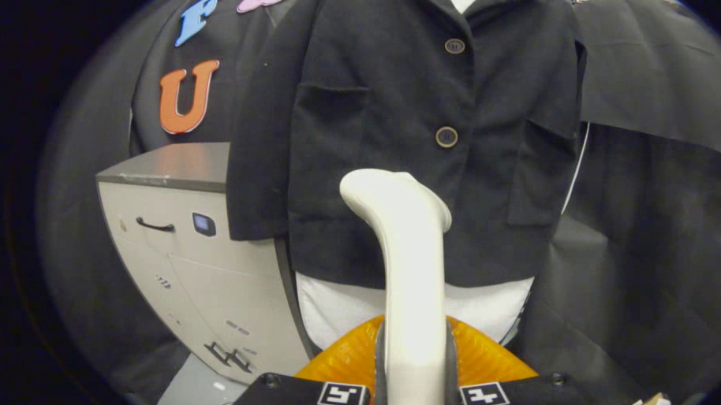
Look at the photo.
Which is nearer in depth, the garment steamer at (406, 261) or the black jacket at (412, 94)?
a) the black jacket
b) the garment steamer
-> b)
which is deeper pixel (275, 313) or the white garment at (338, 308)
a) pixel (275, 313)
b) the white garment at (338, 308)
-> a)
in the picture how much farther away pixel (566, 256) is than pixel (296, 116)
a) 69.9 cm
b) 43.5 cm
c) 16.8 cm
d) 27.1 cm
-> b)
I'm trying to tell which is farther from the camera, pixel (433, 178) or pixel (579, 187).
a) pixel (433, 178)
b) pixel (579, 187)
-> b)
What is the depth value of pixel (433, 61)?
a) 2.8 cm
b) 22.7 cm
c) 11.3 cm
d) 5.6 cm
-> b)
